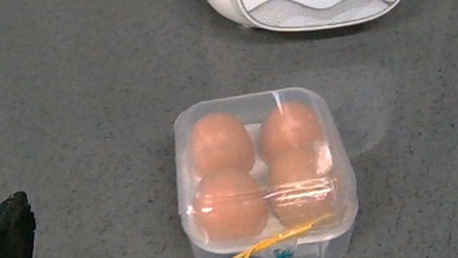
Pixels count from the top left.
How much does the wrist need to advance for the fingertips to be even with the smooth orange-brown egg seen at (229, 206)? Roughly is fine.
roughly 15 centimeters
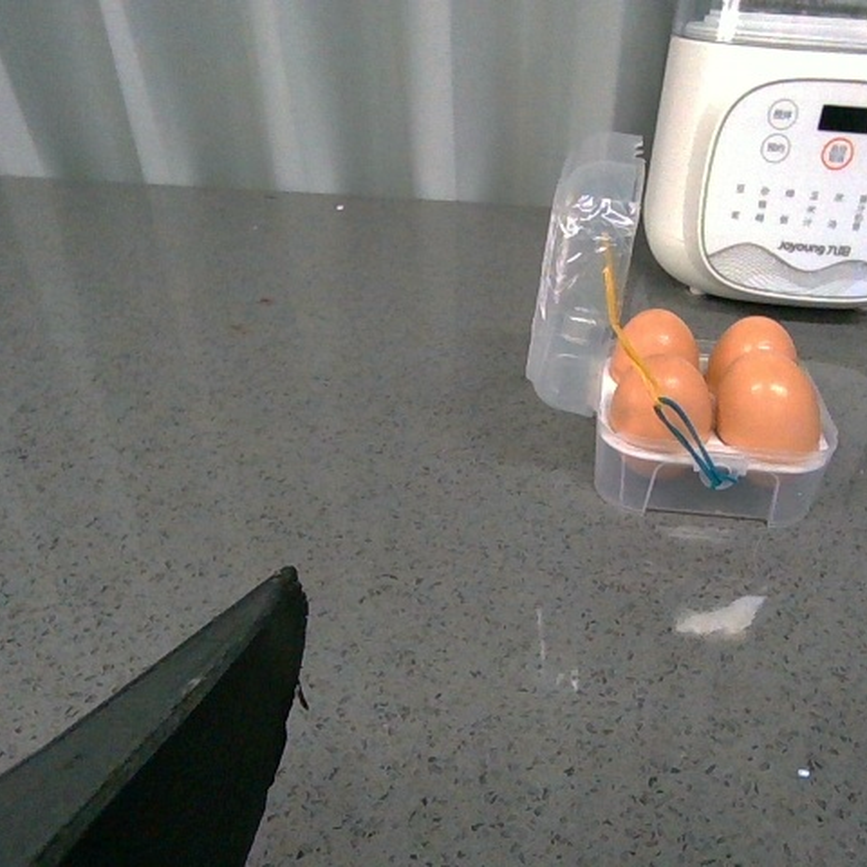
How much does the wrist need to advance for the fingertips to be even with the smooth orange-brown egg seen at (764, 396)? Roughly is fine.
roughly 18 centimeters
